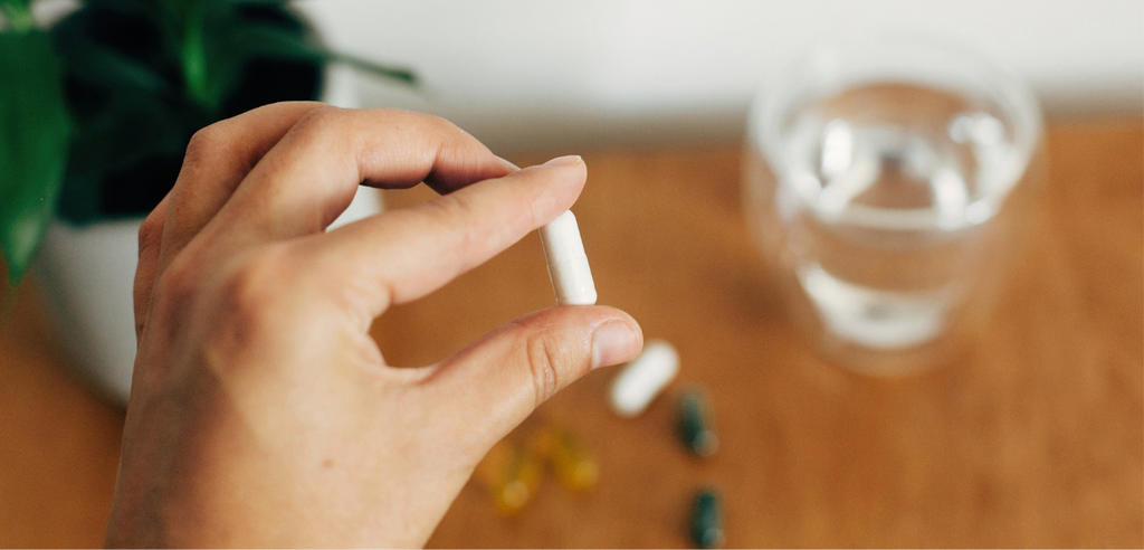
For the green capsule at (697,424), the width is 8 millimeters.
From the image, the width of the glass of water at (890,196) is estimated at 81 millimeters.
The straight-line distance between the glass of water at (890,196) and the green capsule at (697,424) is 91 millimeters.
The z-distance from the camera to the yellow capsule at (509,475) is 274 millimeters.
